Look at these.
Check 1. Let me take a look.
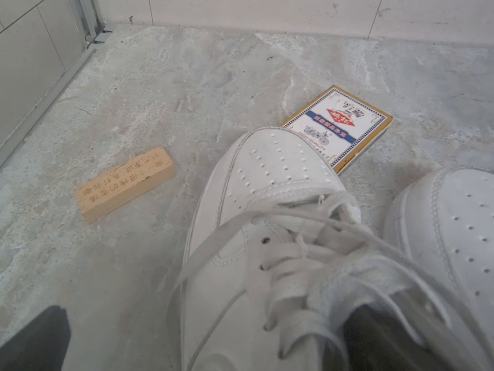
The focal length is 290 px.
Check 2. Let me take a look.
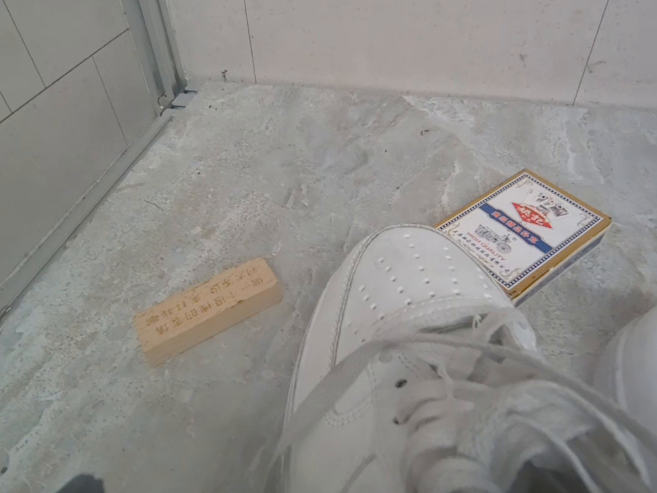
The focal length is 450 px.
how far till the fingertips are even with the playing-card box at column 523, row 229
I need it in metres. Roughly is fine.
Approximately 0.16 metres.
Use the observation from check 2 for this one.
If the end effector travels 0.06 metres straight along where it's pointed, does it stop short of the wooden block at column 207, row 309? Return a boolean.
True
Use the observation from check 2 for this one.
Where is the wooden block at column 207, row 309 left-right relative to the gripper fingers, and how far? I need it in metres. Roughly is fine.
Left 0.06 metres.
